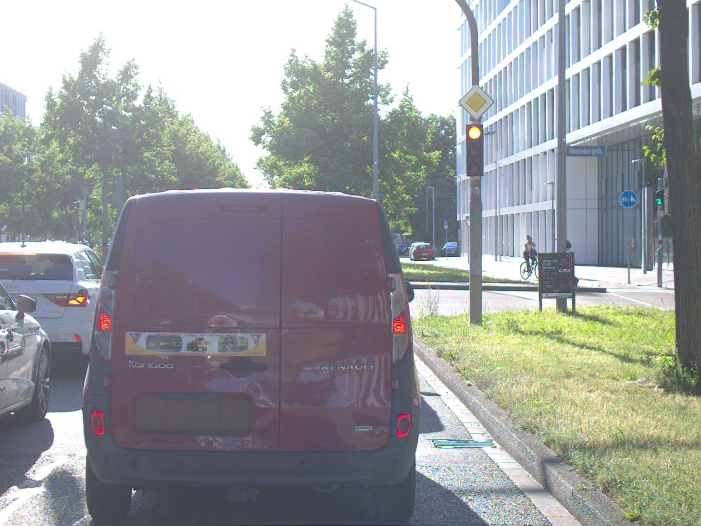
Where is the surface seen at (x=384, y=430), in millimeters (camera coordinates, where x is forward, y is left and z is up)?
(7521, -172, -834)

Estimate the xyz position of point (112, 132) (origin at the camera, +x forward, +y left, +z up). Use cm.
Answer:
(6847, 1089, 593)

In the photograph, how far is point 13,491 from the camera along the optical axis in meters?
8.92

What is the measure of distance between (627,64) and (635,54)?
2.83 metres

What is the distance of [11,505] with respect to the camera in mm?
8494

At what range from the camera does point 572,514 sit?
861 centimetres

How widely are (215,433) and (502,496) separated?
2.42 m

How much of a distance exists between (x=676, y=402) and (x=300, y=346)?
238 inches

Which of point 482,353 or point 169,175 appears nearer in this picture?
point 482,353

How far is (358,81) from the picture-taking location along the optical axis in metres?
69.1

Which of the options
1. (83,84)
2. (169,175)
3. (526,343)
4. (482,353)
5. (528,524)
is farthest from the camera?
(169,175)

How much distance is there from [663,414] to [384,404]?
492cm

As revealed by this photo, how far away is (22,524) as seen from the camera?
7.94m

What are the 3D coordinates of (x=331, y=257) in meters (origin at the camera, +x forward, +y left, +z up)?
(7.54, 0.10, 0.03)

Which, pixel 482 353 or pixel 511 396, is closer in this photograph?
pixel 511 396

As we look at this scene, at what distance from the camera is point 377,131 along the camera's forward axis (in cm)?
6612

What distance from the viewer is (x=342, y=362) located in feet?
24.7

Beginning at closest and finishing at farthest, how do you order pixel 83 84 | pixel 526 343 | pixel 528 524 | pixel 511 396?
pixel 528 524
pixel 511 396
pixel 526 343
pixel 83 84

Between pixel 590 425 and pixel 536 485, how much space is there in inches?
63.3

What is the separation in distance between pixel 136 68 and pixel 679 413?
5849 centimetres

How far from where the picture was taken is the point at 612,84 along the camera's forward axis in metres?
73.2

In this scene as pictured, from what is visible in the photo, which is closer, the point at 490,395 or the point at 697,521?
the point at 697,521

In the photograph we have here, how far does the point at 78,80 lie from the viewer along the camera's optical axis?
2708 inches
